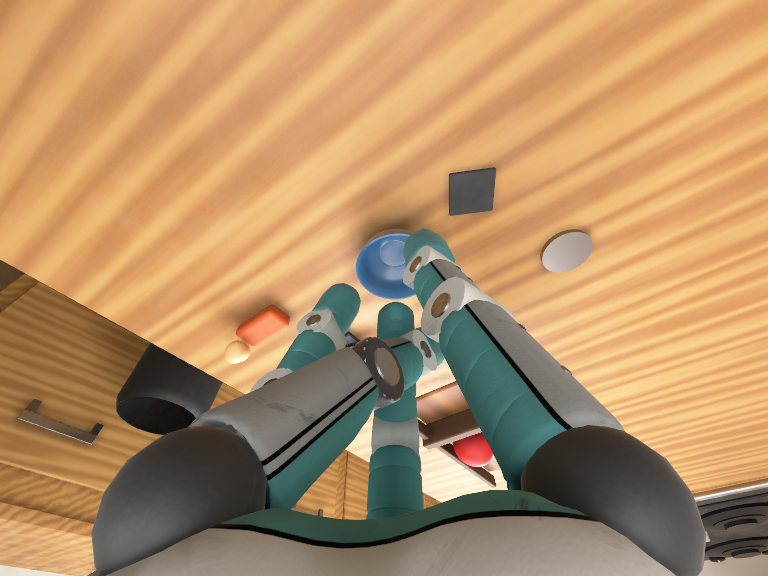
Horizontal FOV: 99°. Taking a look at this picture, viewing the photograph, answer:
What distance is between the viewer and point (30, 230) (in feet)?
1.473

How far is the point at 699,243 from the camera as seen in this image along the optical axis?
481mm

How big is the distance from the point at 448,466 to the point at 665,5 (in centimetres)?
101.4

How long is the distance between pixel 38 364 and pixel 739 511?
276.5 centimetres

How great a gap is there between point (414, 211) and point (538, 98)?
184mm

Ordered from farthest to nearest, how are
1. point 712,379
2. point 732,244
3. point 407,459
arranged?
point 712,379, point 732,244, point 407,459

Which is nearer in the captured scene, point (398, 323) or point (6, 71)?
point (398, 323)

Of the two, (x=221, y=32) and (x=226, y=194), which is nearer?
(x=221, y=32)

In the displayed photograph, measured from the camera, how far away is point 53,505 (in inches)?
51.12

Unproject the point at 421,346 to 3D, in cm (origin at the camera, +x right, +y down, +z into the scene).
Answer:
(1.3, 2.0, 11.5)

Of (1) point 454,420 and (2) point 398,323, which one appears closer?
(2) point 398,323

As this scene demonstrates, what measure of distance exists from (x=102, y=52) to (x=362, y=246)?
1.107 feet

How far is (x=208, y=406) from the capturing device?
5.201ft

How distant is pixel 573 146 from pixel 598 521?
45.4cm

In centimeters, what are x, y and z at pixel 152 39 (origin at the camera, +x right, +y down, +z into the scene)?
(-22.6, -24.2, 32.1)

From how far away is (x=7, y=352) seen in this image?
54.58 inches

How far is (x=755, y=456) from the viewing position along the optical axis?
94.2 centimetres

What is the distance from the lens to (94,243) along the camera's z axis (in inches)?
18.25

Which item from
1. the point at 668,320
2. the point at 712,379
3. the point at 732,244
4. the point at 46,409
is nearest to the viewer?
the point at 732,244

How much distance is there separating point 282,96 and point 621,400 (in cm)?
88.4

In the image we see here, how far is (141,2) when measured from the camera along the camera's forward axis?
303mm

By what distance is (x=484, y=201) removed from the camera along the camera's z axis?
42.8cm

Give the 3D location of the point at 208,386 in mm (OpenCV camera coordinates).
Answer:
(-845, 474, 1583)
